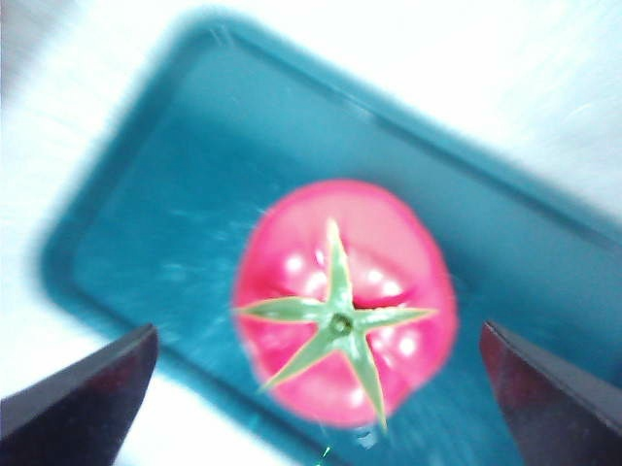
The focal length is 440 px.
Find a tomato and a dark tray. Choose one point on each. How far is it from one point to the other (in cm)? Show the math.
Tomato: pixel (344, 301), depth ≈ 13.1 cm
Dark tray: pixel (240, 120), depth ≈ 20.4 cm
Gap across the image ≈ 8.5 cm
Depth gap = 20.4 − 13.1 = 7.3 cm
Straight-line distance = √(gap across the image² + depth gap²) = √(8.5² + 7.3²) = 11.2 cm
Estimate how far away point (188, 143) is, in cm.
20.4
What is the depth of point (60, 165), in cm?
20.8
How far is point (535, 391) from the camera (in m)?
0.095
